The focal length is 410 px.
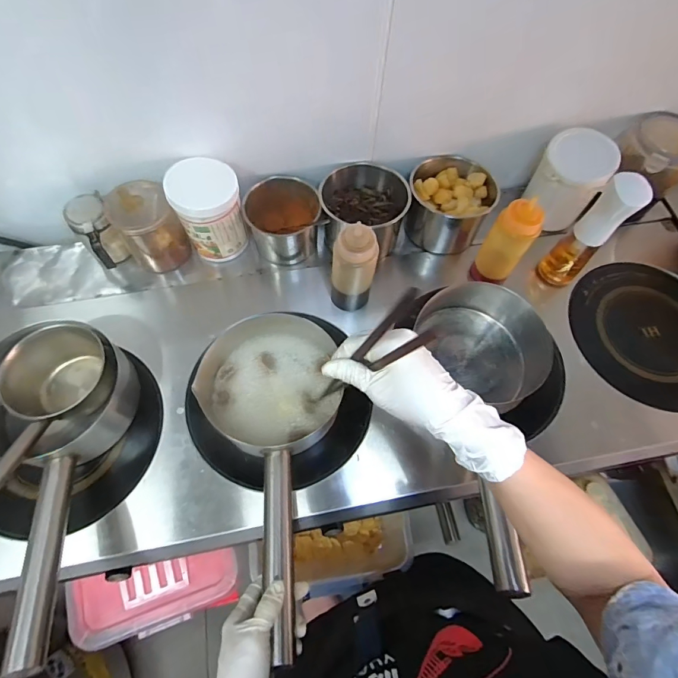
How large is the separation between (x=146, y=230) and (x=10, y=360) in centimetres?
27.7

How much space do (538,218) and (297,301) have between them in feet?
1.605

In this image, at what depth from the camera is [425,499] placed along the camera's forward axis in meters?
0.795

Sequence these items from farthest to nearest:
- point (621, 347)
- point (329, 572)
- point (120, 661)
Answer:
point (120, 661) → point (329, 572) → point (621, 347)

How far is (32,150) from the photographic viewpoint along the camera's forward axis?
2.721 feet

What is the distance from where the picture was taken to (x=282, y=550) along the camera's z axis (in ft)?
1.553

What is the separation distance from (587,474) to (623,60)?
132.6 cm

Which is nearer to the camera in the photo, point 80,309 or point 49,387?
point 49,387

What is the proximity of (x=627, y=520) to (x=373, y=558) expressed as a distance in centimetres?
67.7

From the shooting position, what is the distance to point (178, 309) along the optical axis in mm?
877

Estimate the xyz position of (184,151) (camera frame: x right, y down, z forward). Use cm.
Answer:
(-37.2, -45.2, 98.0)

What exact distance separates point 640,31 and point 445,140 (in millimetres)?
957

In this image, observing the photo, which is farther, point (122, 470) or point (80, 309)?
point (80, 309)

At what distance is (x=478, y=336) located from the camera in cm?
71.7

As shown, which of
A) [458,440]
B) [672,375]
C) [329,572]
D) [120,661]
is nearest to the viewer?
[458,440]

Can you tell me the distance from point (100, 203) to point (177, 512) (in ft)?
2.651

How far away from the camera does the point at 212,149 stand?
98.9 centimetres

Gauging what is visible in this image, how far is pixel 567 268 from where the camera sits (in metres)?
0.744

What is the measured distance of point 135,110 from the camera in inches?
37.04

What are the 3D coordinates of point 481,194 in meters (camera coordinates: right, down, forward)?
(0.271, -0.275, 0.774)

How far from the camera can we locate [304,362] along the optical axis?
665 mm

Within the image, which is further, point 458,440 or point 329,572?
point 329,572

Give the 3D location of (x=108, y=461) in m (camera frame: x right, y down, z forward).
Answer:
(-0.354, 0.188, 0.627)
